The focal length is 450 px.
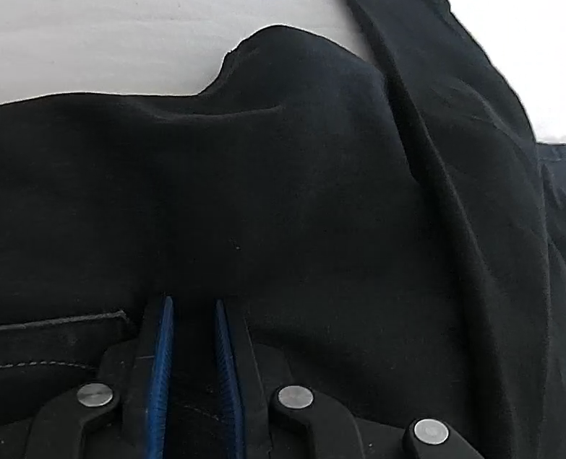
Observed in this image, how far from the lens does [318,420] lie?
81mm

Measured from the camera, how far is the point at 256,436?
0.263 feet

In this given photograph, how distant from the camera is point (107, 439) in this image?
7.5 cm

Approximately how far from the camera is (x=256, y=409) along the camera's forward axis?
8.6cm

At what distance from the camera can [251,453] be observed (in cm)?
7.6
